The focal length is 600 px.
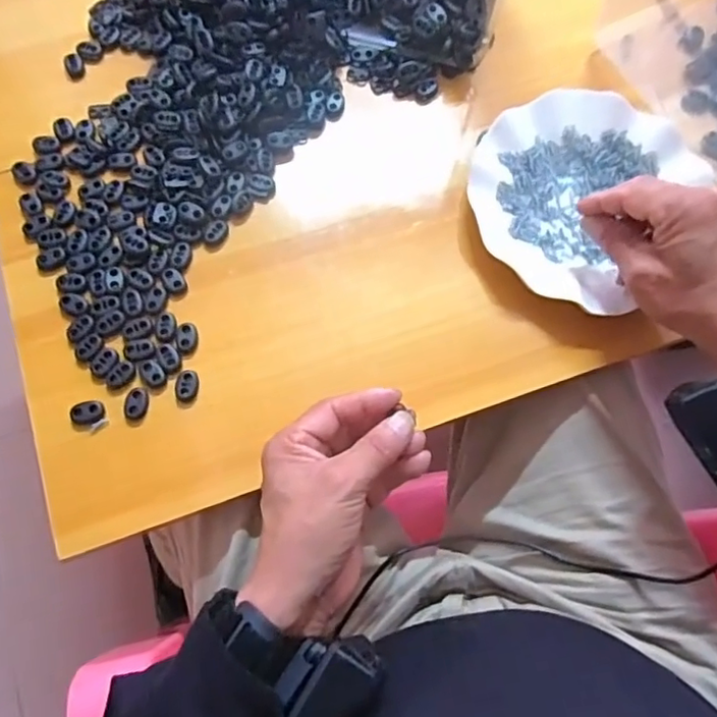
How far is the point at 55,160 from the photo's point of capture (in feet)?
1.537

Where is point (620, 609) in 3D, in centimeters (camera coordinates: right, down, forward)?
(17.9, 17.1, 41.2)

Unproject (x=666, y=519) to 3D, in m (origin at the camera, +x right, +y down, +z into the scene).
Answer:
(0.224, 0.117, 0.438)

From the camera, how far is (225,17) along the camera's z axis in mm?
487

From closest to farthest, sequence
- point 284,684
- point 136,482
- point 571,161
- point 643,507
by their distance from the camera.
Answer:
point 284,684
point 136,482
point 643,507
point 571,161

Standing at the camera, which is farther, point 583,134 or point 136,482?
point 583,134

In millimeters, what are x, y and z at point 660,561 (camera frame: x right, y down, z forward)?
(214, 144, 427)

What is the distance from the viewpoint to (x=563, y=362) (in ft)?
1.427

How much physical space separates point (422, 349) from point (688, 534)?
0.788 feet

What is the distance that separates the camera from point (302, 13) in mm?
489

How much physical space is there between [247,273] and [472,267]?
6.49 inches

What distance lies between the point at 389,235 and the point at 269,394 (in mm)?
151

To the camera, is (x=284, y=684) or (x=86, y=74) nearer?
(x=284, y=684)

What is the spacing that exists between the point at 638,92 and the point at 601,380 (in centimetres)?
24.5

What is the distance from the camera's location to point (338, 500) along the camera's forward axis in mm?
322

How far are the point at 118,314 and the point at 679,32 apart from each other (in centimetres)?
54.0

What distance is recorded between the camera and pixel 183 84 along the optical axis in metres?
0.481

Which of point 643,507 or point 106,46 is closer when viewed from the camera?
point 643,507

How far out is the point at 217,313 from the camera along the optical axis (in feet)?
1.416

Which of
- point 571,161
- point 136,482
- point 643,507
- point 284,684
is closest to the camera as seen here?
point 284,684

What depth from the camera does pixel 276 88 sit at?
479 millimetres

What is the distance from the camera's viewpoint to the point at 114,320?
1.390ft

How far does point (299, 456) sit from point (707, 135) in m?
0.431
